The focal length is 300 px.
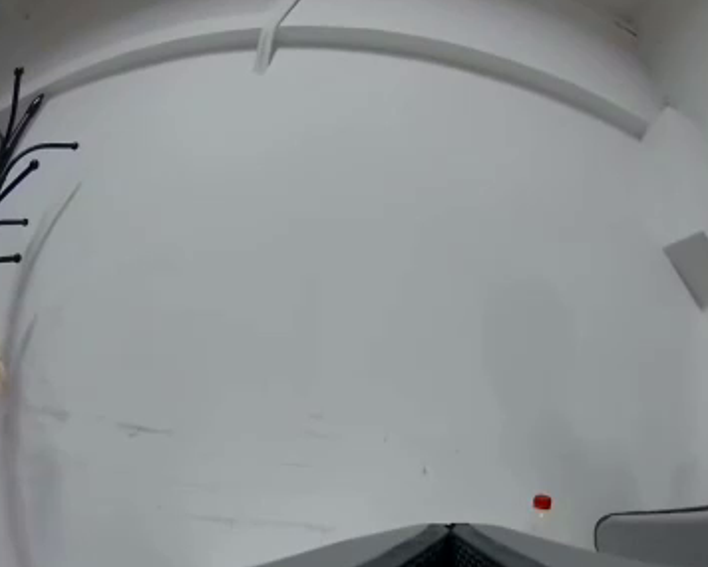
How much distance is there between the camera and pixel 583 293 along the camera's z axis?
585 millimetres

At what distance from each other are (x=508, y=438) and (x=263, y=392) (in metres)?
0.49

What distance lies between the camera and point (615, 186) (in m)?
0.71

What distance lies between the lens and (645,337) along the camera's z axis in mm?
528

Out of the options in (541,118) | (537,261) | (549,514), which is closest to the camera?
(549,514)

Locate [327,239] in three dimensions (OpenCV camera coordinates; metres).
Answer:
(-0.057, -0.092, 0.671)

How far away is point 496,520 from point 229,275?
2.457 feet

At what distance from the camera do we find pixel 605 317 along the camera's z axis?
0.56 meters

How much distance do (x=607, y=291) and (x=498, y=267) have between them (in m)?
0.31

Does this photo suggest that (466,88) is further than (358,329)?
Yes

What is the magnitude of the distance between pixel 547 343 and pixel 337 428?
0.48 m

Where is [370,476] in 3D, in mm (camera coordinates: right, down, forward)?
(13, 352, 485)

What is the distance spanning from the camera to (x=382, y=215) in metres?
0.68

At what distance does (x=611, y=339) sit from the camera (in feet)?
1.76

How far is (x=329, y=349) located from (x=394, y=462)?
0.25 m

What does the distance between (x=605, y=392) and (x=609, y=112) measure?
39.03 inches

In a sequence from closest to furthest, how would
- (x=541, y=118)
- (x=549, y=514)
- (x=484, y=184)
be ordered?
(x=549, y=514) → (x=484, y=184) → (x=541, y=118)

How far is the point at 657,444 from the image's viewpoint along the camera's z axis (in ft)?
1.37

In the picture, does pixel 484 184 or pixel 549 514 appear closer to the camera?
pixel 549 514

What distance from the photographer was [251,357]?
592mm

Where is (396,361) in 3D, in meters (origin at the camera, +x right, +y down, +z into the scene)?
(0.078, 0.147, 0.562)

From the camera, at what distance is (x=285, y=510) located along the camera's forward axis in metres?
0.48
